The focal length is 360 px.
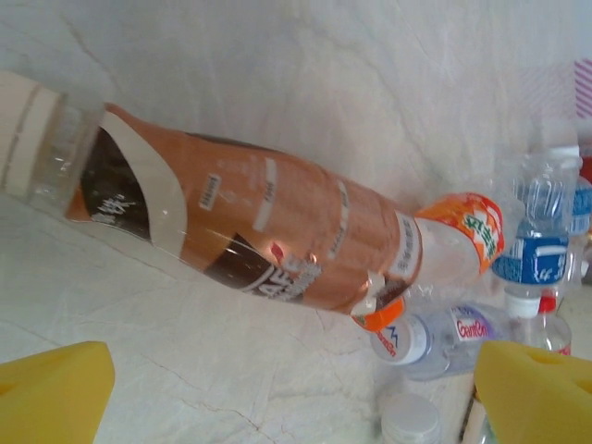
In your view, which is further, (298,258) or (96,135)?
(298,258)

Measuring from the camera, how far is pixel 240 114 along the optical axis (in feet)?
0.536

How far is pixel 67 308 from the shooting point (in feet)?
0.428

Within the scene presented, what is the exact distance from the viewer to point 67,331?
131mm

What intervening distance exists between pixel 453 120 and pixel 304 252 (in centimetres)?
22.4

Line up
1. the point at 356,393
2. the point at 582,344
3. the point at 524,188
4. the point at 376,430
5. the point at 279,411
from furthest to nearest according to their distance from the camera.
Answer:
the point at 582,344
the point at 524,188
the point at 376,430
the point at 356,393
the point at 279,411

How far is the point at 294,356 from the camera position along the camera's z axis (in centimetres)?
21.1

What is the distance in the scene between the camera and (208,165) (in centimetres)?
10.7

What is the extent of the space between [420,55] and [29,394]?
26.6 centimetres

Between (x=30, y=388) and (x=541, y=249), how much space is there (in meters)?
0.378

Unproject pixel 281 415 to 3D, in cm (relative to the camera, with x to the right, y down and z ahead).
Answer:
(-0.5, 11.3, 21.2)

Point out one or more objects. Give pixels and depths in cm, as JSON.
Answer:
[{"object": "table", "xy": [304, 65], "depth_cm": 18.2}, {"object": "brown-labelled bottle", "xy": [259, 230], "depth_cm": 11.2}]

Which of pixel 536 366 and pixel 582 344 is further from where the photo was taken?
pixel 582 344

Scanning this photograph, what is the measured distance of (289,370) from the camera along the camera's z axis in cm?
21.0

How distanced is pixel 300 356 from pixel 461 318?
0.112 metres

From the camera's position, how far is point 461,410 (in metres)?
0.395

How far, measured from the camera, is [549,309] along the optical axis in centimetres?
41.0

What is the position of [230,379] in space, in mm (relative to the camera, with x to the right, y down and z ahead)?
(-30, 79, 183)
